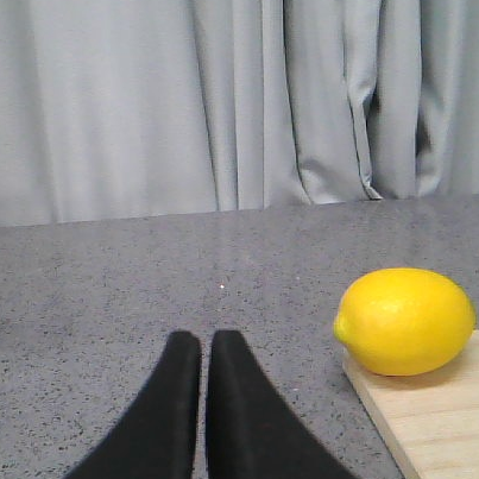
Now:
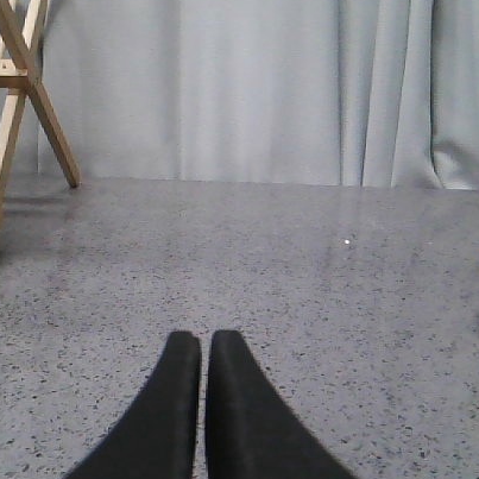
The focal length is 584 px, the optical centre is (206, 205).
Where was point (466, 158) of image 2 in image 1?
[329, 174]
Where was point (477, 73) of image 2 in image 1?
[329, 97]
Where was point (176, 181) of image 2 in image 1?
[53, 225]
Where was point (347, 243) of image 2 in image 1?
[222, 288]
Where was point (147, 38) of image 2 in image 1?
[3, 84]
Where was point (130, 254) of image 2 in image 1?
[2, 337]
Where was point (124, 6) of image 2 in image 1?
out of view
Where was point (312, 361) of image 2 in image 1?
hidden
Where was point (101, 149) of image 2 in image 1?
out of view
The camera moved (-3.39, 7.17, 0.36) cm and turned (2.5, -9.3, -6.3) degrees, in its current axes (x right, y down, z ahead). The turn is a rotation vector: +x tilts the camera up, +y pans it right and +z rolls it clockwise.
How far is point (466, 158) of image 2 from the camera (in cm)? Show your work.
Same point in image 1: (329, 174)
Lens distortion: small
Without the rotation = (329, 174) rotated by (-2.5, 9.3, 6.3) degrees = (434, 218)
Disparity in y = 218 - 158 = 60 px
Pixels from centre = 218 - 205 = 13 px
Depth = (focal length × move down - pixels from centre × move ahead) / disparity = (584 × 7.17 - 13 × 0.36) / 60 = (4187.28 - 4.68) / 60 = 4182.6 / 60 = 69.7 cm
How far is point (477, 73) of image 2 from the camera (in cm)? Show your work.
Same point in image 1: (329, 97)
Lens distortion: small
Without the rotation = (329, 97) rotated by (-2.5, 9.3, 6.3) degrees = (442, 138)
Disparity in y = 138 - 73 = 65 px
Pixels from centre = 138 - 205 = -67 px
Depth = (focal length × move down - pixels from centre × move ahead) / disparity = (584 × 7.17 - (-67) × 0.36) / 65 = (4187.28 - (-24.12)) / 65 = 4211.4 / 65 = 64.8 cm
